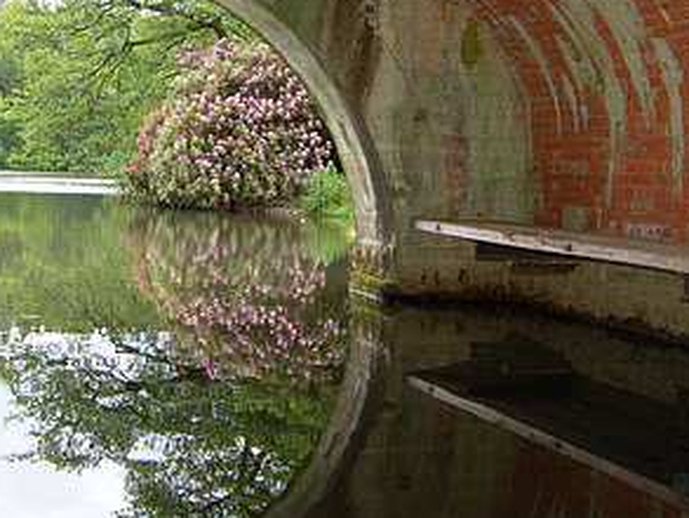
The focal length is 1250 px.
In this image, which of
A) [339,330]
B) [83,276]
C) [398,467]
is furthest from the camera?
[83,276]

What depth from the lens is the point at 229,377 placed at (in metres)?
6.62

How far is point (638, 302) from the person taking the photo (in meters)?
9.06

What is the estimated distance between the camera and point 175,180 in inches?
885

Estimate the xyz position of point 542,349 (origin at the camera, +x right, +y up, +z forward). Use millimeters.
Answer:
(1252, -576, 8169)

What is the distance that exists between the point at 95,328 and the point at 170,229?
974 centimetres

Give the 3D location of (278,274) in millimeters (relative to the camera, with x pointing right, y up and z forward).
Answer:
(-638, -147, 12033)

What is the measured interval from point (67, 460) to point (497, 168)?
20.4ft

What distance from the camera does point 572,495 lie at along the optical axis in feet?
15.4

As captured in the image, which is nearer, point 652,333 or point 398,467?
point 398,467

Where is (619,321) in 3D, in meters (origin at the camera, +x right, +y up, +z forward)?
(1.97, -0.45, 9.26)

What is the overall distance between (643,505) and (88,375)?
10.1ft

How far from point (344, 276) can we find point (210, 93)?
9.50 meters

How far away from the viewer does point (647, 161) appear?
8.95 m

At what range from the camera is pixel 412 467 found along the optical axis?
4.94 meters

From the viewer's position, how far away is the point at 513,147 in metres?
10.4

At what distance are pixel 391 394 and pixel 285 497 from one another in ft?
6.58

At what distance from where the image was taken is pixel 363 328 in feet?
28.9

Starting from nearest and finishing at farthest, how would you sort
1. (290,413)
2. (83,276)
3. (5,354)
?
(290,413), (5,354), (83,276)

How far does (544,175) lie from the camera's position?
1032 centimetres

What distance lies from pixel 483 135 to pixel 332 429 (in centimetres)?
511

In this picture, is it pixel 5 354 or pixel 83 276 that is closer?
pixel 5 354

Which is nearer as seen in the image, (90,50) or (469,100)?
(469,100)
